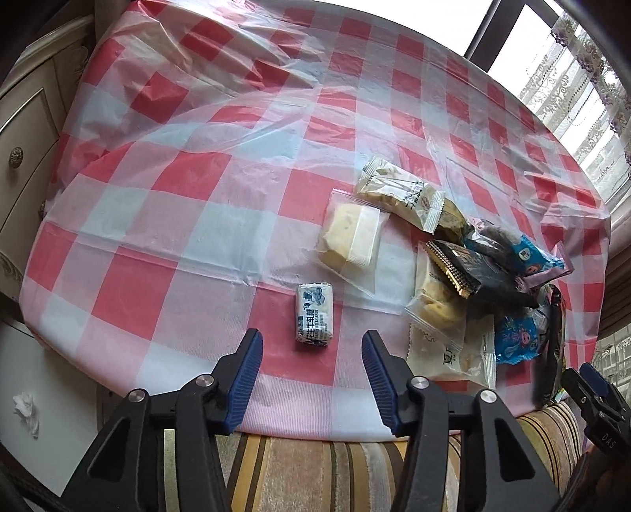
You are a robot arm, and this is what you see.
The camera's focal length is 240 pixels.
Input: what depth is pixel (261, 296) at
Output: 147 millimetres.
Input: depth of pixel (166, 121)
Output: 204 millimetres.
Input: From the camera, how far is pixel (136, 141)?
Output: 173 millimetres.
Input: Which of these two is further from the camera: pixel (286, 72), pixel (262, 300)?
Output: Pixel (286, 72).
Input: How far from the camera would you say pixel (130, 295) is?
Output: 127 millimetres.
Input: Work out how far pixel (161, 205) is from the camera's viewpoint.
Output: 158 millimetres.
